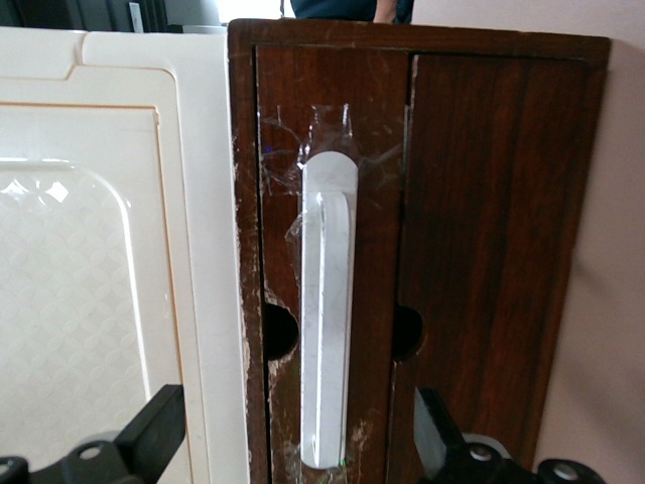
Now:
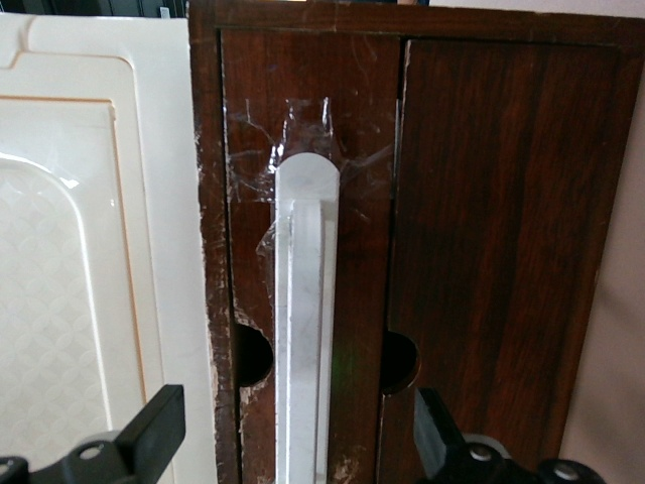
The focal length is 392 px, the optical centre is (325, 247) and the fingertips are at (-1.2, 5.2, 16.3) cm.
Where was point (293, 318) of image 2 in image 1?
[325, 293]
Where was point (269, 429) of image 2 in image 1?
[295, 397]
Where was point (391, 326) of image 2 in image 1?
[401, 301]
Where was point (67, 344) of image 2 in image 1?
[110, 327]
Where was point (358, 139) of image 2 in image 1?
[373, 139]
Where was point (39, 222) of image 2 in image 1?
[87, 217]
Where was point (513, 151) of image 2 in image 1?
[503, 148]
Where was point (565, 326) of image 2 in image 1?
[548, 297]
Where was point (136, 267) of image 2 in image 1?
[175, 255]
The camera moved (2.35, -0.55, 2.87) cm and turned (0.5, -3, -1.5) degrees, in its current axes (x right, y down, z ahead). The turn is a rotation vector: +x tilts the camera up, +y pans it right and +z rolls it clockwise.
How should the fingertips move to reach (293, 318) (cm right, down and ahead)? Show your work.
Same point in image 1: (325, 293)
Lens distortion: small
Without the rotation = (325, 293) rotated by (-0.5, 3, 1.5) degrees = (344, 297)
Shift in x = 344 - 293 = 51 px
Pixels from centre = 344 - 325 = 19 px
Depth = (focal length · move right - pixels from centre · move ahead) / shift = (392 · 2.35 - 19 · 2.87) / 51 = (921.2 - 54.53) / 51 = 866.67 / 51 = 17.0 cm
Right of the camera = (x - centre x) · depth / focal length = (293 - 325) · 17.0 / 392 = -1.4 cm
Down from the camera = (y - centre y) · depth / focal length = (318 - 247) · 17.0 / 392 = 3.1 cm
From the fingertips = (right, down, depth) - fingertips = (-1.4, 3.1, 17.0) - (-1.2, 5.2, 16.3) = (-0.2, -2.1, 0.7) cm
If I closed now, would that point be between the fingertips? no
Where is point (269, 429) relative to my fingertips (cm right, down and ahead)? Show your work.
Same point in image 1: (295, 397)
Lens distortion: small
Without the rotation = (295, 397) rotated by (-0.5, 3, 1.5) degrees = (312, 400)
Shift in x = 312 - 269 = 43 px
Pixels from centre = 312 - 325 = -13 px
Depth = (focal length · move right - pixels from centre · move ahead) / shift = (392 · 2.35 - (-13) · 2.87) / 43 = (921.2 - (-37.31)) / 43 = 958.51 / 43 = 22.3 cm
Right of the camera = (x - centre x) · depth / focal length = (269 - 325) · 22.3 / 392 = -3.2 cm
Down from the camera = (y - centre y) · depth / focal length = (429 - 247) · 22.3 / 392 = 10.4 cm
From the fingertips = (right, down, depth) - fingertips = (-3.2, 10.4, 22.3) - (-1.2, 5.2, 16.3) = (-2.0, 5.2, 6.0) cm
If I closed now, would that point be between the fingertips? no
